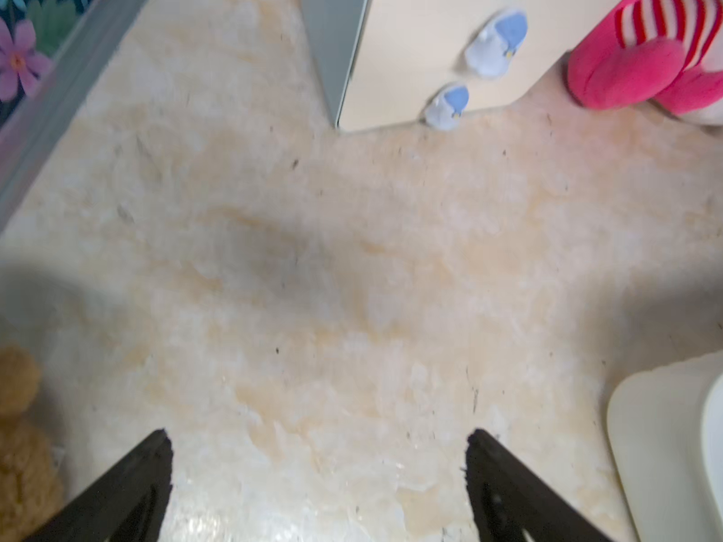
[request] Is the surface at [671, 87] further back in the scene than the surface at [217, 171]? (Y/N)
[reply] Y.
[request] Of the surface at [362, 48] and the surface at [682, 351], which has the smaller depth?
[reply] It looks like the surface at [362, 48] is nearer.
[request] I want to know how far the surface at [120, 147] is from the camera.
[reply] Roughly 20.7 centimetres from the viewpoint.
[request] Of the surface at [461, 204] and the surface at [581, 133], which lies nearer to the camera?
[reply] Pretty sure it's the surface at [461, 204].
[request] How far apart are the surface at [682, 351] and the surface at [217, 171] in real space, point to point?
[reply] About 39.1 centimetres.
[request] Next, the distance between the surface at [461, 204] and the surface at [671, 87].
[reply] Estimated: 20.7 centimetres.
